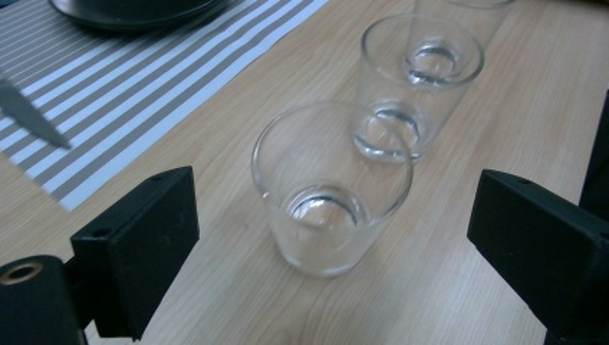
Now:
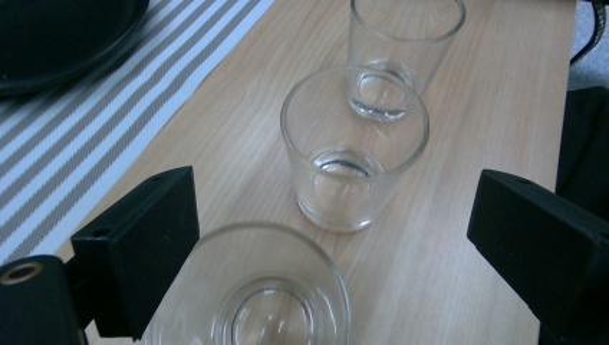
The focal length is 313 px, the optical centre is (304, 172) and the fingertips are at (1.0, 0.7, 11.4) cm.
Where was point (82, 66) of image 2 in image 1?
[180, 15]
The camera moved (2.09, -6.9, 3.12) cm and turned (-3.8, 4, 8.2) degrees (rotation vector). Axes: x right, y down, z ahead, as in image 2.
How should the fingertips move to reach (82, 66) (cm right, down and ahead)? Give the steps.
Match in image 1: (180, 15)
Lens distortion: small
Without the rotation = (180, 15) rotated by (3.8, -4, -8.2) degrees = (125, 5)
Disparity in y = 5 - 66 = -61 px
Pixels from centre = 5 - 172 = -167 px
Depth = (focal length * move down - pixels from centre * move ahead) / disparity = (313 * (-6.9) - (-167) * 3.12) / (-61) = (-2159.7 - (-521.04)) / (-61) = -1638.66 / (-61) = 26.9 cm
Right of the camera: about -19.3 cm
Down from the camera: about -9.2 cm
Offset = (right, down, depth) - fingertips = (-19.3, -9.2, 26.9) - (1.0, 0.7, 11.4) = (-20.3, -9.9, 15.5) cm
Would the fingertips close on that exact spot? no
